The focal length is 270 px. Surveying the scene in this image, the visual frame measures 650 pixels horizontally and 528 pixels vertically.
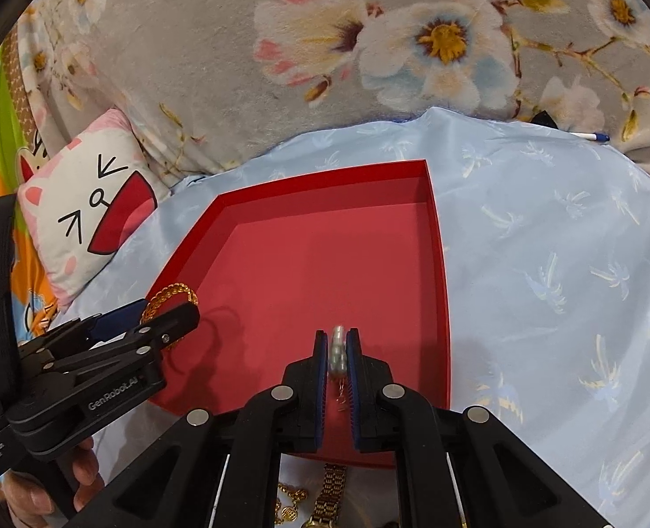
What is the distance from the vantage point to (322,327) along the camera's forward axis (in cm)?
19.6

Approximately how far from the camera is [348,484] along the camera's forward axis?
0.115 m

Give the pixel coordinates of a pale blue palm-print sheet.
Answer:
(556, 262)

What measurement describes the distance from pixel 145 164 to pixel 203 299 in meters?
0.459

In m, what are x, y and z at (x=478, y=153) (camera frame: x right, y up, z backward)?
(0.172, 0.127, -0.257)

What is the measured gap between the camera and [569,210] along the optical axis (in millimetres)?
179

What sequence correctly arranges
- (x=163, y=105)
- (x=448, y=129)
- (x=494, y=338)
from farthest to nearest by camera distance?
(x=163, y=105) > (x=448, y=129) > (x=494, y=338)

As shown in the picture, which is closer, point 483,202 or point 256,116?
point 483,202

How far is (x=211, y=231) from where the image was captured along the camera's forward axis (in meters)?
0.299

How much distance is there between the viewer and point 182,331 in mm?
143

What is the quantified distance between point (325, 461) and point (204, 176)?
1.873 feet

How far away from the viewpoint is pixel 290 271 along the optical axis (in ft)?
0.818

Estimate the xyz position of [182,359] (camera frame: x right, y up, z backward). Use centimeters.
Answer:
(-13.0, -8.4, -21.2)

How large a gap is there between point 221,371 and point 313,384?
147 mm

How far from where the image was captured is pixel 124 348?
98 mm

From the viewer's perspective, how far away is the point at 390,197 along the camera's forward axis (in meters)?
0.265

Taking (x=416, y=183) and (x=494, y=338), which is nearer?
(x=494, y=338)

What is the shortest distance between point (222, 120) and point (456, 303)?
0.466 metres
